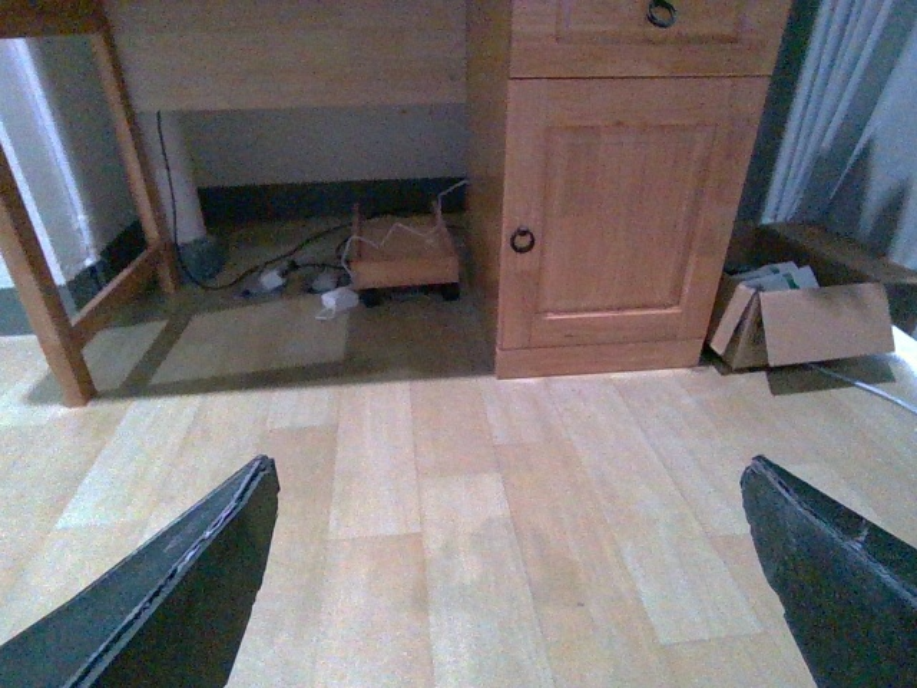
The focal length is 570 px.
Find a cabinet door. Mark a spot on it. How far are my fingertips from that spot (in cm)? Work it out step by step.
Where the fingertips would meet: pixel (504, 479), depth ≈ 10.0 cm
Cabinet door: pixel (616, 214), depth ≈ 96.3 cm
Forward = object depth - fingertip depth = 96.3 - 10.0 = 86.3 cm
Right of the fingertips ≈ 25.8 cm
Down from the fingertips ≈ -25.3 cm
Distance = sqrt(forward^2 + right^2 + down^2) = sqrt(86.3^2 + 25.8^2 + (-25.3)^2) = 93.6 cm
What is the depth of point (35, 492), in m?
0.85
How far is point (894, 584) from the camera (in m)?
0.07
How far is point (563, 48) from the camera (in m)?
0.82
